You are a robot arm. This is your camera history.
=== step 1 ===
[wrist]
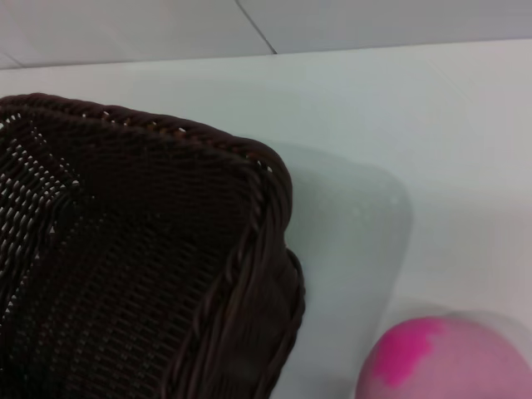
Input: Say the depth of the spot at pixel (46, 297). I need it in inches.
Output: 14.3 inches
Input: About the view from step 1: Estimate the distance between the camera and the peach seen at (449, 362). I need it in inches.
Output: 7.6 inches
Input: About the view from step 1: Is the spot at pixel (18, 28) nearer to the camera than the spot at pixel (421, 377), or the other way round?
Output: the spot at pixel (421, 377)
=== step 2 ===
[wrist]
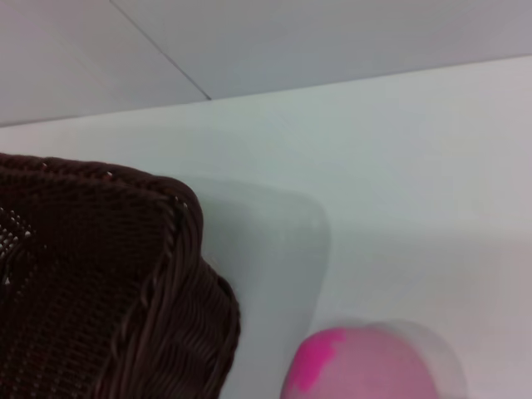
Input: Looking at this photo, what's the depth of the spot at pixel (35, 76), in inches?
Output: 18.3 inches
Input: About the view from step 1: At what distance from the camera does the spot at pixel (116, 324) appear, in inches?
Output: 12.6 inches
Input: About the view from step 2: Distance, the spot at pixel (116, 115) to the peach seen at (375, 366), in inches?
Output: 14.5 inches
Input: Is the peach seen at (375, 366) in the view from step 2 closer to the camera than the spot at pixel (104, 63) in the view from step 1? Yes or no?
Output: yes
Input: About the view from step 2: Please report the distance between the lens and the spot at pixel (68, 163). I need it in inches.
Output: 11.7 inches
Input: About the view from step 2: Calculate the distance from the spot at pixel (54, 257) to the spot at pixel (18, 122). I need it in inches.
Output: 10.0 inches
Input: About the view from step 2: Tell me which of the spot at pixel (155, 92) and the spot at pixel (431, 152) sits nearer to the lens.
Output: the spot at pixel (431, 152)
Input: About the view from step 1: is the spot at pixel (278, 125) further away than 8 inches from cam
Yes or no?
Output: yes
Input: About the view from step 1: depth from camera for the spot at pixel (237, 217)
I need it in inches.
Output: 10.5 inches
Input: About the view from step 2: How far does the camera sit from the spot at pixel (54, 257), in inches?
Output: 15.6 inches
